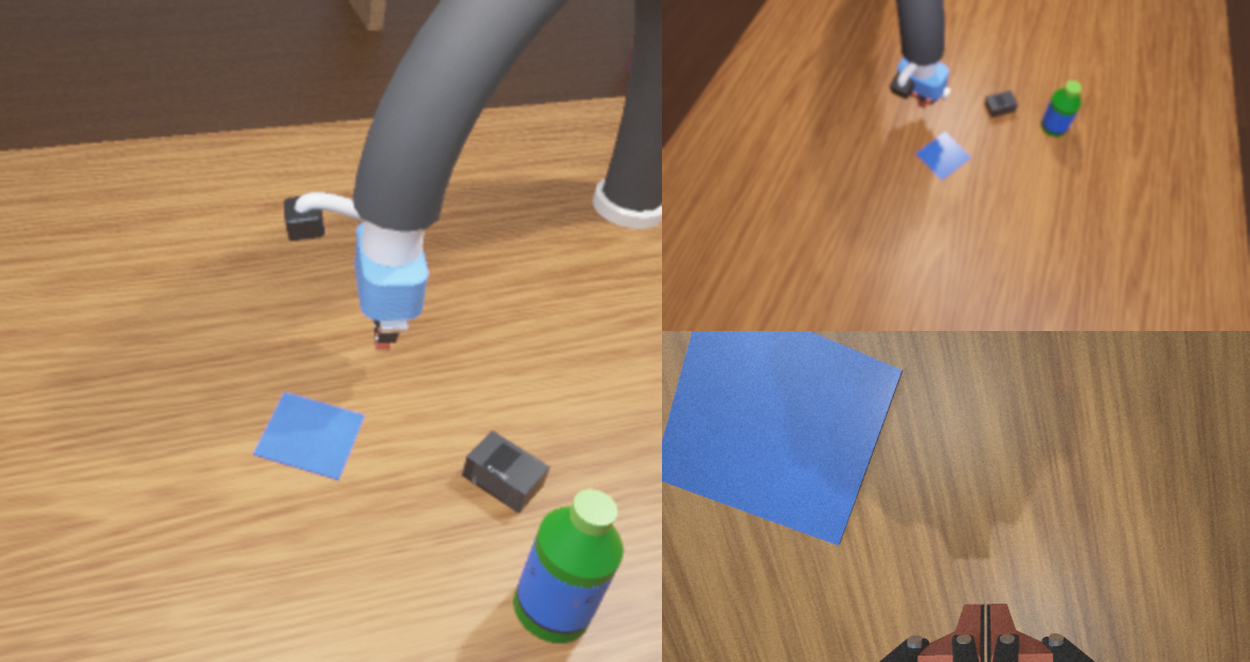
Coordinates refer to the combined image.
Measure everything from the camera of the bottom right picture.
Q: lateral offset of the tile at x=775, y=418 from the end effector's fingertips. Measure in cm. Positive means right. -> -8.7
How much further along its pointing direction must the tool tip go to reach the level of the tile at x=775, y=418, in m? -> 0.027
